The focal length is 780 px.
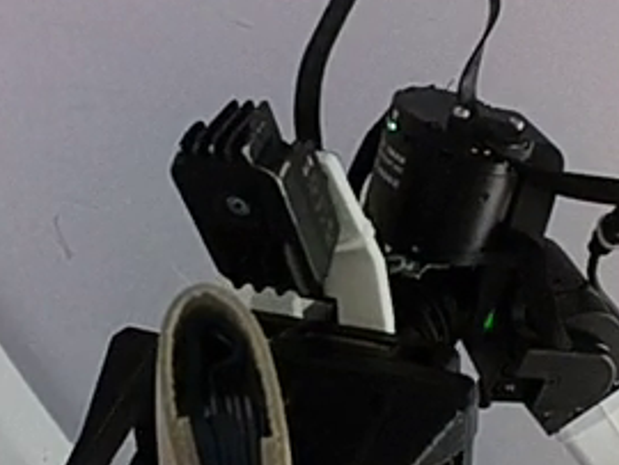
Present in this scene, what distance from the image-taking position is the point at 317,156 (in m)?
0.217

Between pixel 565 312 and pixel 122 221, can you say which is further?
pixel 122 221

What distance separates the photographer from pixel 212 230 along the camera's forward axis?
0.235 metres

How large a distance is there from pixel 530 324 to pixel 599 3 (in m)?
0.444

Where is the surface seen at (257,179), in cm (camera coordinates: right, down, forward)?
(-1.4, -1.4, 21.3)

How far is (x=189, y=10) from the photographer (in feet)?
2.310

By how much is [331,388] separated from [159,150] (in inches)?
20.65

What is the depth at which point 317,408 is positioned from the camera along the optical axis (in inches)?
9.41

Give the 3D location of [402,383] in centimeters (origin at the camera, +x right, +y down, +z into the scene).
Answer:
(2.7, 4.3, 22.1)

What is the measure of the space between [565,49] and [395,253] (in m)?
0.443

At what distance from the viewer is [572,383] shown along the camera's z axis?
1.067 feet

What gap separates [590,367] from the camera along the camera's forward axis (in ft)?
1.057

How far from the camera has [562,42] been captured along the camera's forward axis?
2.164 feet

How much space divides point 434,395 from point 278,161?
79 millimetres

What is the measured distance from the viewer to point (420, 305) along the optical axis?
30.7 centimetres

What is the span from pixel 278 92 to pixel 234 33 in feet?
0.227

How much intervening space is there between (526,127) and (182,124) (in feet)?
1.514

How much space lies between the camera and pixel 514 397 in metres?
0.322

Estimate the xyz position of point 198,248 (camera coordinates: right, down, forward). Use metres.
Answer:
(-0.104, 0.015, 0.728)
